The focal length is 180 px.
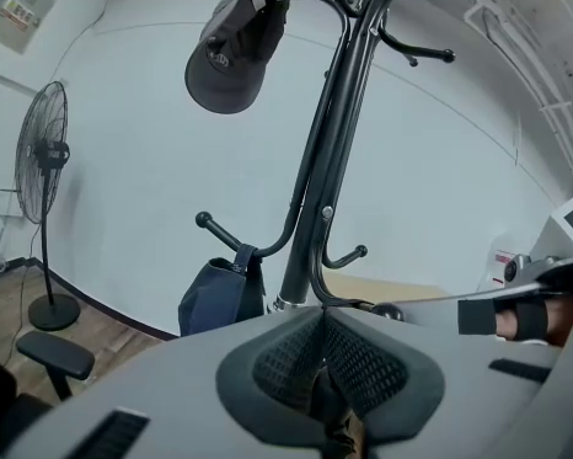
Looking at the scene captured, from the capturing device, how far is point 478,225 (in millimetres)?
1073

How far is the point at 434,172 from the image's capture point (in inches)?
39.75

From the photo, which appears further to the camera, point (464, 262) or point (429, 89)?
point (464, 262)

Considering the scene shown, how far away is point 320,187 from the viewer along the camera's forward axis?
18.7 centimetres

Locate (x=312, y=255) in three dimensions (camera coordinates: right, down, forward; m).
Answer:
(0.027, 0.027, 0.189)

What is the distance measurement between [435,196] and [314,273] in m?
1.355

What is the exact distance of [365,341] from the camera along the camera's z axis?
66 millimetres

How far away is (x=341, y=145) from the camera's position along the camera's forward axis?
183 mm

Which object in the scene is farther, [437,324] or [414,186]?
[414,186]

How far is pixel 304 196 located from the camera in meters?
0.199

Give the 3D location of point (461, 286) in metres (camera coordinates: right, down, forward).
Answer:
(1.494, 0.535, 1.158)

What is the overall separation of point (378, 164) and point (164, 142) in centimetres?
130.4

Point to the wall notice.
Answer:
[19, 3]

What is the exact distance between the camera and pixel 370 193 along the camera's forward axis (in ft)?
3.385

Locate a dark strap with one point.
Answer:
(327, 396)

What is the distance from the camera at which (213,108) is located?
0.236m

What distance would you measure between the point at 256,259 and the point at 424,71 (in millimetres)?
1750

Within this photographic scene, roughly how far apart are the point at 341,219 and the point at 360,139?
50.7cm

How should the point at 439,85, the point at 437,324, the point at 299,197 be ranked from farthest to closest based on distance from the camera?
the point at 439,85
the point at 299,197
the point at 437,324

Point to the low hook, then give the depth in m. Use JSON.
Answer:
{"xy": [348, 259], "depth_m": 0.277}
